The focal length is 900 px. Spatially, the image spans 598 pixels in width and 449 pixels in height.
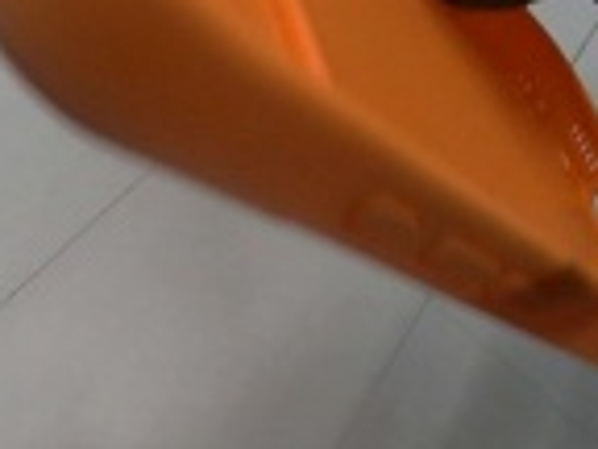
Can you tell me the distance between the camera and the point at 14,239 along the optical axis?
0.764 feet

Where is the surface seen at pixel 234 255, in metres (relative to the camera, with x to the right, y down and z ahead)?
(-0.020, 0.009, 0.269)

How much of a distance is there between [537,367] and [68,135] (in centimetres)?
17.0

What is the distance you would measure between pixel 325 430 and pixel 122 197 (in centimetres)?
8.8

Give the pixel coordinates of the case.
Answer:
[296, 31]

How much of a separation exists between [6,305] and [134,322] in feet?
0.12

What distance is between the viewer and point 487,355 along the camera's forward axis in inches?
11.76

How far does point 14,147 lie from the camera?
251mm

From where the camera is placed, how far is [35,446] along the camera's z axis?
202 mm

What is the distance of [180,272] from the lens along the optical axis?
0.836ft

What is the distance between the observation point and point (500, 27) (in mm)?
176

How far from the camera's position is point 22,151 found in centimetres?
25.1

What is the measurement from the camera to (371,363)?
27.1 centimetres

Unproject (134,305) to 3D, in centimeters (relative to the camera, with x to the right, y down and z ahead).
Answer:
(-4.5, 2.2, 24.1)
